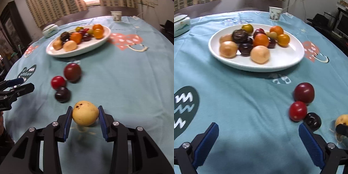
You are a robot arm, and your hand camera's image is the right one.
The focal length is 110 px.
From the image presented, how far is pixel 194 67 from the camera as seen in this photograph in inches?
8.51

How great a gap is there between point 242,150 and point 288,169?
0.233 feet

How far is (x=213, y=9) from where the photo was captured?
0.827 m

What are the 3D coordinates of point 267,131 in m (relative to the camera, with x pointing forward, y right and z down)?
(0.149, 0.009, 0.065)

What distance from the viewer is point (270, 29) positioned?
30.6 centimetres

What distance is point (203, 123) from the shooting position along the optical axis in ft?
0.466

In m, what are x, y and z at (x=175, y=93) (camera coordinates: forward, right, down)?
(0.166, -0.172, 0.010)

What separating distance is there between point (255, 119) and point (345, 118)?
0.507 feet

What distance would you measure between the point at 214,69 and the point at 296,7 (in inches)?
52.99

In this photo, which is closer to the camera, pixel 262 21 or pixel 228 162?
pixel 228 162

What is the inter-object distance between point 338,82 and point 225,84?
11.44 inches

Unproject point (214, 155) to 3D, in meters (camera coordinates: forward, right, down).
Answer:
(0.115, -0.063, 0.093)

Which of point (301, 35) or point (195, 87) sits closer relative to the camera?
point (195, 87)

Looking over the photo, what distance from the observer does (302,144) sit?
0.140 meters

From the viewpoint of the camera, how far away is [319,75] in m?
0.254

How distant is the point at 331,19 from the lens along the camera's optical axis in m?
1.013

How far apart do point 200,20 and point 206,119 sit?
61.8 cm

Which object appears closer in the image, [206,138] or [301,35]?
[206,138]

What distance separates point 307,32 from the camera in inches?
17.45

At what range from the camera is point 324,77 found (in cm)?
25.2

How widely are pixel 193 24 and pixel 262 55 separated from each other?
50.1cm

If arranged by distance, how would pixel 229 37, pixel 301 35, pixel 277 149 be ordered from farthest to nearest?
pixel 301 35
pixel 229 37
pixel 277 149

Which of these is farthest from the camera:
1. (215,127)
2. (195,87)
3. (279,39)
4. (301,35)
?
(301,35)
